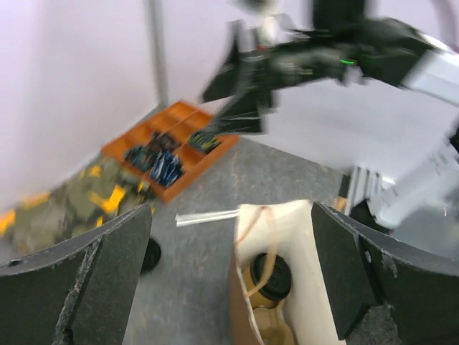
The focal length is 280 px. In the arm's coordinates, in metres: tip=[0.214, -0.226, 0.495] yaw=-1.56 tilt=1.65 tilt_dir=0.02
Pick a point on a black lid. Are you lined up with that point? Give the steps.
Black lid: pixel (277, 287)
Where the gripper would land if lowered straight down: below the picture
Offset right in the picture ≈ 0.102 m
Offset up in the picture ≈ 0.111 m
Picture right, in the arm's axes = (cos(yaw), sin(yaw)) = (cos(-1.56), sin(-1.56)) = (0.011, -1.000)
Picture up, in the arm's axes = (-sin(yaw), cos(yaw)) = (1.000, 0.011)
Move = offset right × picture right + offset up × picture up = 0.102 × (0.011, -1.000) + 0.111 × (1.000, 0.011) = (0.112, -0.101) m
New position = tip + move = (0.214, -0.226) + (0.112, -0.101) = (0.326, -0.327) m
Distance to move = √(0.112² + (-0.101)²) = 0.151 m
Lined up (within 0.02 m)? 0.151 ≥ 0.02, so no
